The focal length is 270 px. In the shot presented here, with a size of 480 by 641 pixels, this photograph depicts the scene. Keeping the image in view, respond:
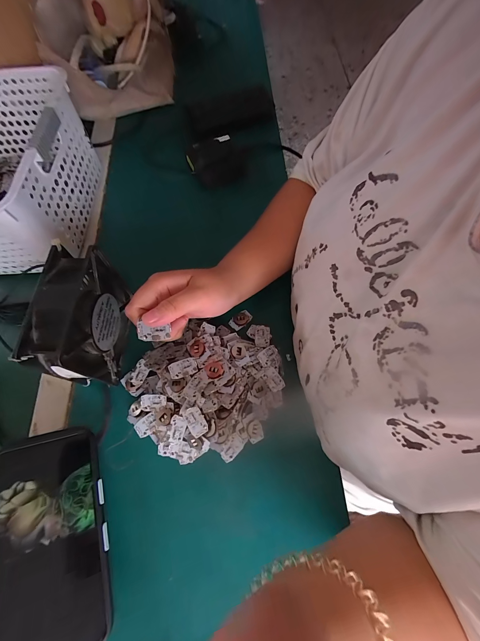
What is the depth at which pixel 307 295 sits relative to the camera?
0.28 m

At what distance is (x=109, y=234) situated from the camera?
42.6 centimetres

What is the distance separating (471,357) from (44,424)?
399mm

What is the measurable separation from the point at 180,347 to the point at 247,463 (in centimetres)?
15.1

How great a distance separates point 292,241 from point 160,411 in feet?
0.79

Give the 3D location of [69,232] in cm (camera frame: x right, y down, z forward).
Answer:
(-23.5, -12.0, 37.1)

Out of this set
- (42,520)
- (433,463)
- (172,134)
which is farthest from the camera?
(172,134)

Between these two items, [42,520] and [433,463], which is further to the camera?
[42,520]

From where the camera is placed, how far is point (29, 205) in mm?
297

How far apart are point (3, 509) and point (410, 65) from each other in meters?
0.46

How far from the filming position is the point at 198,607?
244mm

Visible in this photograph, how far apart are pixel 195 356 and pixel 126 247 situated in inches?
10.57

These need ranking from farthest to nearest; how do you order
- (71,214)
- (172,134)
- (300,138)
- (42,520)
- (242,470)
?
1. (300,138)
2. (172,134)
3. (71,214)
4. (242,470)
5. (42,520)

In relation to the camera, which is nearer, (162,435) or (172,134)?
(162,435)

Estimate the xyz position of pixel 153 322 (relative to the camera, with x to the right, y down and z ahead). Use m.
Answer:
(-0.074, 0.002, 0.231)

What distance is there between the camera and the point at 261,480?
11.48 inches

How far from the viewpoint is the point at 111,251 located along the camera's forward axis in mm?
453

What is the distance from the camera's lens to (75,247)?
38.3cm

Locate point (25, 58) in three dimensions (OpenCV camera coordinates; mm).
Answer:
(-319, -390, 402)

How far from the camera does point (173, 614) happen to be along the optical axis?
0.788 feet

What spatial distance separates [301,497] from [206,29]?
37.43 inches

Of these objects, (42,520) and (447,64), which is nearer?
(447,64)

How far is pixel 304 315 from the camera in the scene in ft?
0.94
